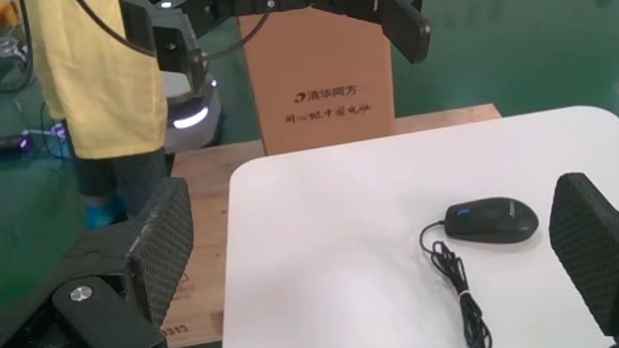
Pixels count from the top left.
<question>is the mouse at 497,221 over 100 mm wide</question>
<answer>no</answer>
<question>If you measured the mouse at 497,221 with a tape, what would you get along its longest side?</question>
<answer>10.2 cm</answer>
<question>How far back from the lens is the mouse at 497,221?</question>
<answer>63.1 cm</answer>
